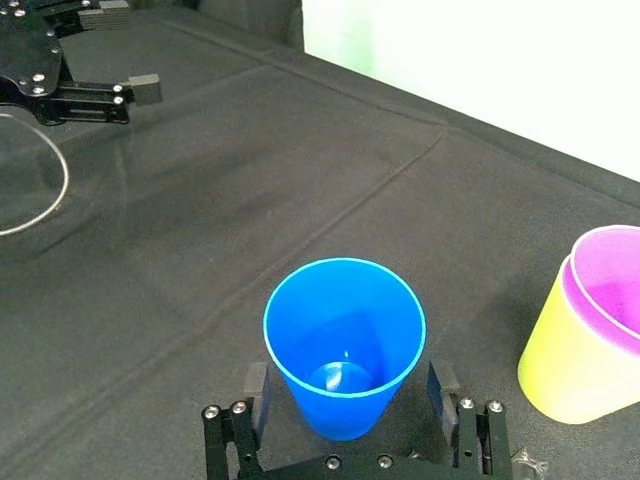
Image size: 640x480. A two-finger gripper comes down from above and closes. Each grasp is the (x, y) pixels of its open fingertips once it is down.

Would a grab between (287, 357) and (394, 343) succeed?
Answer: No

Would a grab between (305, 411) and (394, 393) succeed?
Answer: No

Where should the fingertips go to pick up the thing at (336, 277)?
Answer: [[247, 348], [438, 359]]

